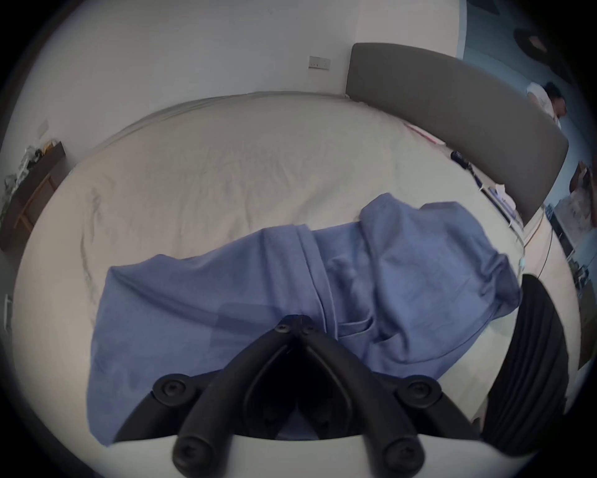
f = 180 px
The camera is separated from pixel <265, 358> by 6 centimeters.
The distance from the camera to pixel <389, 354> is 10 centimeters.
Between pixel <173, 168> and pixel <356, 333>, the one lying at greater depth is pixel <173, 168>.
The vector from pixel <356, 333> to pixel <226, 351> has a length of 9 centimeters.
The estimated depth of pixel <226, 351> from the camera is 10 centimeters.
Seen from the camera, pixel <355, 183> lies at a depth of 24 centimeters.
